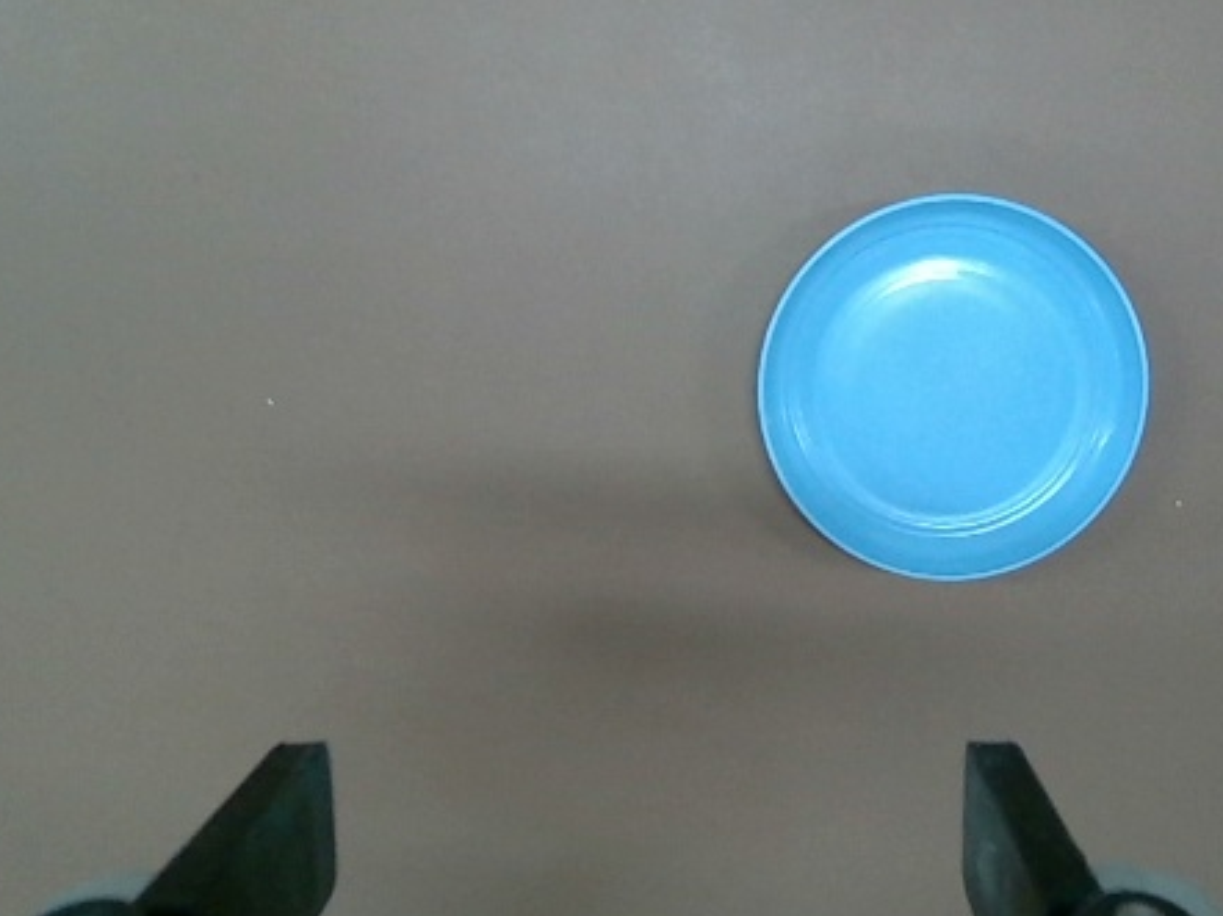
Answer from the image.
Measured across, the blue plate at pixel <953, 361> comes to 7.7 inches.
